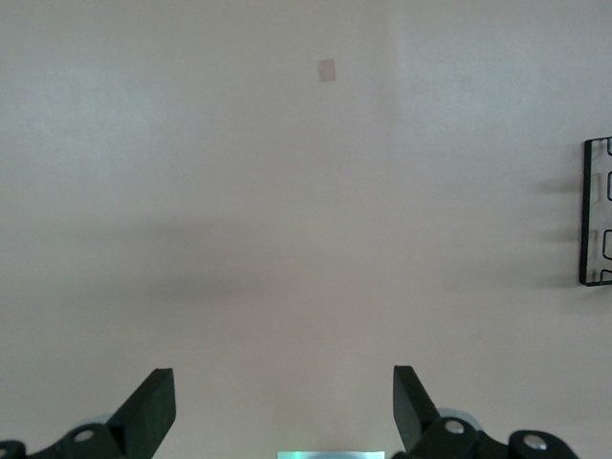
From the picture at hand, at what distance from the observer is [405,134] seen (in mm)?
534

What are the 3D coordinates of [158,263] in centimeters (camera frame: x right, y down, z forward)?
(-23.7, 4.7, 58.0)

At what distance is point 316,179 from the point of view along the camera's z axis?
54.9 centimetres

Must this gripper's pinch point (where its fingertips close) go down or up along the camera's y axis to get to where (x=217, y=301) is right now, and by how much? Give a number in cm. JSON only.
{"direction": "down", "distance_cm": 4.7}

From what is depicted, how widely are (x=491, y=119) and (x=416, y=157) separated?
119 millimetres

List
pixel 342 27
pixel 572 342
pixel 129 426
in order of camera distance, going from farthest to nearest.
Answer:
pixel 572 342 > pixel 342 27 > pixel 129 426

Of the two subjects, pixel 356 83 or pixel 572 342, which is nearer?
pixel 356 83

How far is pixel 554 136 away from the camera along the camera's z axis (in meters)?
0.531

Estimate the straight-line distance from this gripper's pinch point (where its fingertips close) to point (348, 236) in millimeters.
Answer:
412

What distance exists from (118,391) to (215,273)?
0.911ft

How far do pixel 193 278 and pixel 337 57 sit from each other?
0.392 meters

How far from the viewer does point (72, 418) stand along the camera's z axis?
25.21 inches

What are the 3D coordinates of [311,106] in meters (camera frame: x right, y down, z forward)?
(0.003, -0.181, 0.528)

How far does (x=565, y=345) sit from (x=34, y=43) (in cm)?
92.3

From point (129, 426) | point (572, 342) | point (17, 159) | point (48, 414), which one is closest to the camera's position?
point (129, 426)

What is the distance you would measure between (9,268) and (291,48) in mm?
555

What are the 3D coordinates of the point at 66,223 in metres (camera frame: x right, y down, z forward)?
(-0.375, -0.016, 0.568)

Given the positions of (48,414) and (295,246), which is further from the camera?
(48,414)

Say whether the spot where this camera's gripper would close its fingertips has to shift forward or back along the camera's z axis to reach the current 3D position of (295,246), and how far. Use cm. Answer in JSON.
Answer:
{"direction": "forward", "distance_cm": 40.7}

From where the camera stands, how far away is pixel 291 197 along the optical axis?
0.556 metres

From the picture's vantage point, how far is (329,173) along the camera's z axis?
548mm

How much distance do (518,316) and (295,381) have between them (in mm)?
377

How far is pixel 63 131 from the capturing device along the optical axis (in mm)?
540

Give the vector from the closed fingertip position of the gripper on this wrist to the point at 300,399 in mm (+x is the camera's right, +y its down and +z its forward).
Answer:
(-4, 219, 462)

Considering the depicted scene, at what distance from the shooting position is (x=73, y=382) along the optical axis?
2.051 ft

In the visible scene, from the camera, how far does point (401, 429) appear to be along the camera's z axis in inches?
5.41

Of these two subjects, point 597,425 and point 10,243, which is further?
point 597,425
